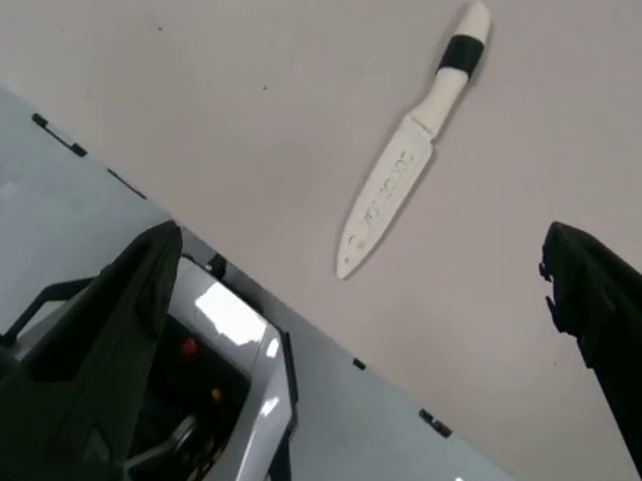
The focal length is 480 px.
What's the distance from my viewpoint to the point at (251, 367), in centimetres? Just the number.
87.0
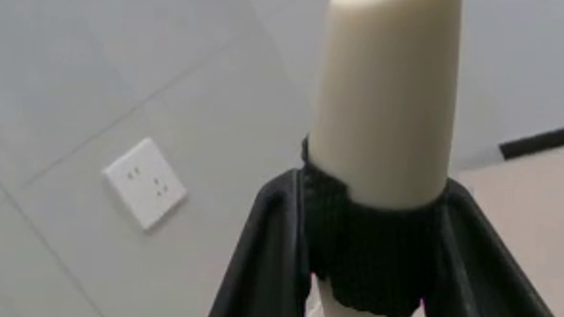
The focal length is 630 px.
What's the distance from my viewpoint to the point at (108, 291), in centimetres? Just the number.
71.4
